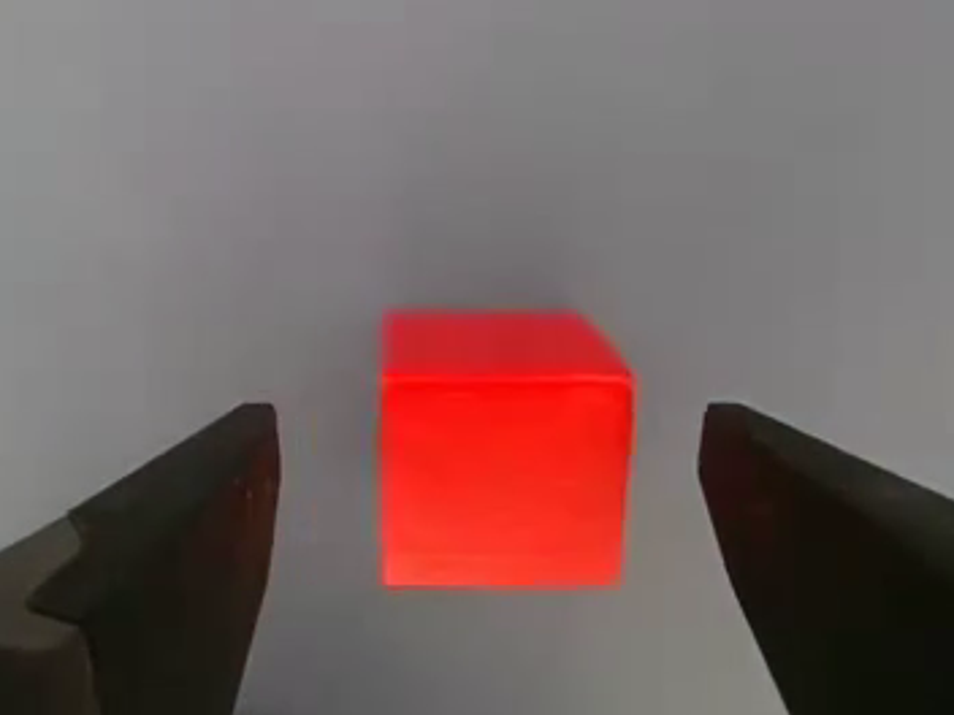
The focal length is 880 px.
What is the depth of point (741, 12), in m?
0.126
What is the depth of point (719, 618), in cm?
14.9
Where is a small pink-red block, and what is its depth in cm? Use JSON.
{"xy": [505, 450], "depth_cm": 10.4}
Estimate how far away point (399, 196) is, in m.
0.131
